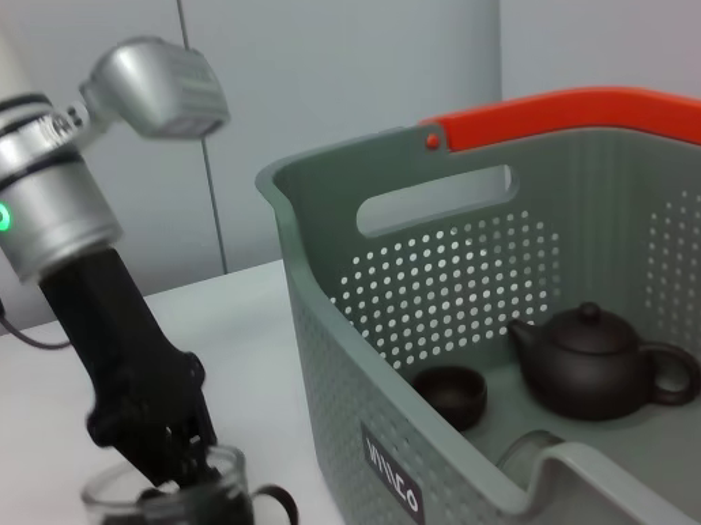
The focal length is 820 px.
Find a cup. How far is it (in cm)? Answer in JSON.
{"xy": [125, 491], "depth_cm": 51.3}
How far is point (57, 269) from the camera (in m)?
0.411
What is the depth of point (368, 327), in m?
0.521
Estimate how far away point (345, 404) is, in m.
0.393
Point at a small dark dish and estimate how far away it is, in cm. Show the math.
Position in the image: (452, 389)
Edges: (434, 368), (481, 415)
Apparent span = √((481 − 434)² + (415 − 368)²) = 66 px
True span ≈ 4.4 cm
Depth = focal length × true span ÷ apparent span = 820 × 4.4 ÷ 66 = 54.7 cm
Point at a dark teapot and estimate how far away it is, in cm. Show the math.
Position in the image: (588, 369)
Edges: (523, 376), (673, 345)
Apparent span = √((673 − 523)² + (376 − 345)²) = 153 px
True span ≈ 9.2 cm
Depth = focal length × true span ÷ apparent span = 820 × 9.2 ÷ 153 = 49.3 cm
